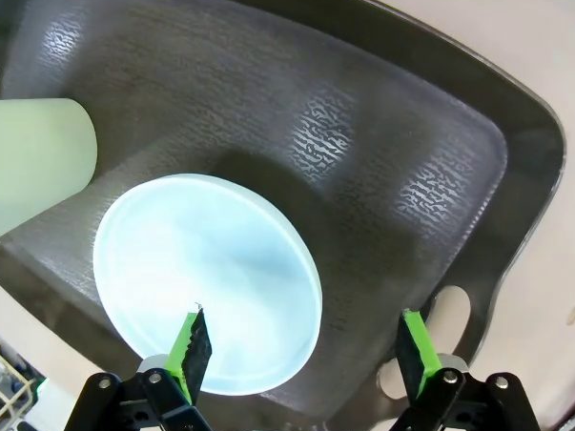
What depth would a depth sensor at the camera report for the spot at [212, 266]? 14.5 centimetres
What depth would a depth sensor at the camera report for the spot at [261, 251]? 13.6 centimetres
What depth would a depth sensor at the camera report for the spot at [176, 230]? 14.2 centimetres
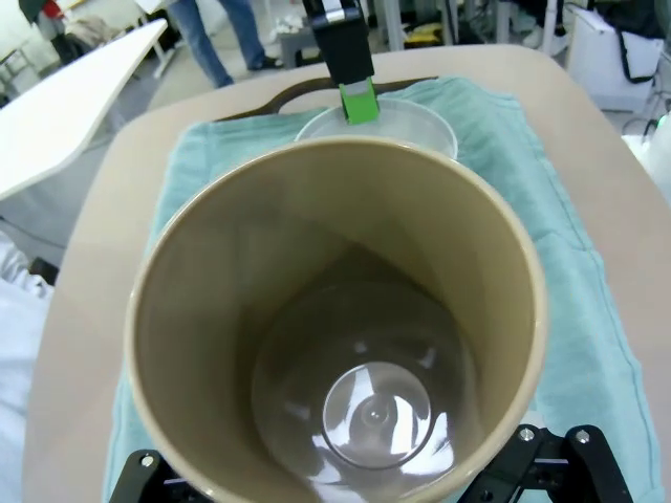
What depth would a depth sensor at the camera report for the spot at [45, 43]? 353.6 centimetres
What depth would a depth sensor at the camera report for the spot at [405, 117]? 27.2 centimetres
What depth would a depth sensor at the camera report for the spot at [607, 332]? 20.6 centimetres
